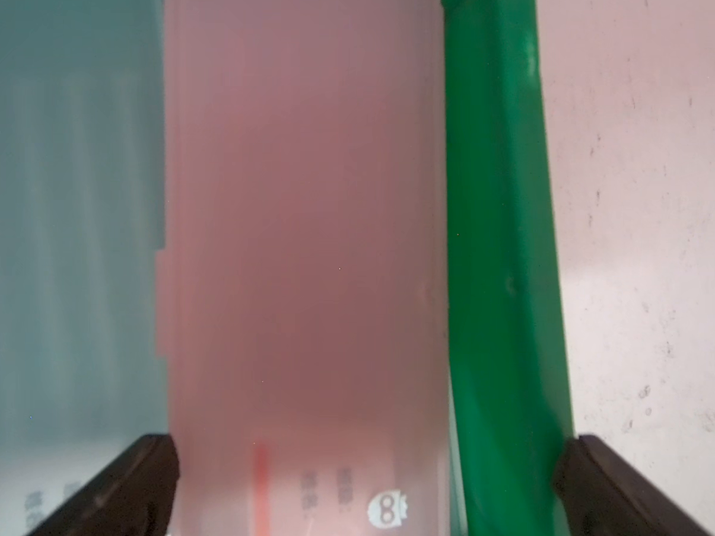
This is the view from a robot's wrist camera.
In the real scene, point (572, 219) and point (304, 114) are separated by 0.126 metres, point to point.
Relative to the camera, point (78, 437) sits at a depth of 0.123 metres.
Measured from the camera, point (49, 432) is 0.122 metres away.
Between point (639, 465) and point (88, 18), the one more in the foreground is point (88, 18).
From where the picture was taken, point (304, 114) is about 0.098 metres away.
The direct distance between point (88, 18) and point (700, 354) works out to 0.269 metres.
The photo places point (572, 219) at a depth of 0.165 metres.
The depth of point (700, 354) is 0.181 metres.
